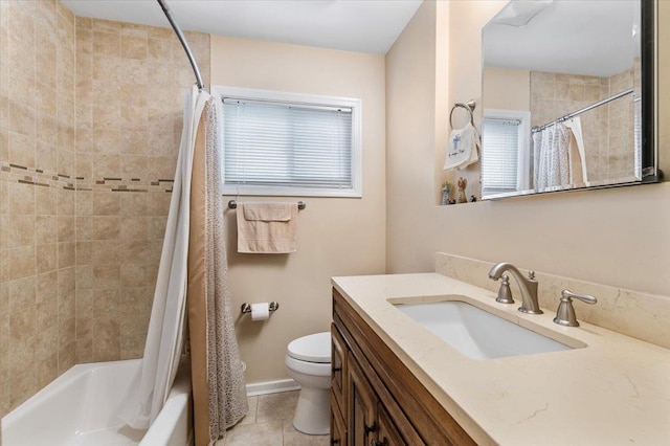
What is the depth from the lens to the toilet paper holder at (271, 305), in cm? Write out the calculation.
Edge pixels: (240, 308), (279, 306)
True span across the line of sight: about 25.4 cm
Span in the image = sqrt((279 - 240)^2 + (308 - 306)^2) = 39 px
Focal length: about 300 px
Distance = focal length * true span / span in the image = 300 * 25.4 / 39 = 195.4 cm
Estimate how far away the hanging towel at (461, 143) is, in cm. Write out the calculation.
Edge pixels: (465, 124), (465, 167)
True span across the line of sight: about 19.7 cm
Span in the image = 167 - 124 = 43 px
Distance = focal length * true span / span in the image = 300 * 19.7 / 43 = 137.4 cm
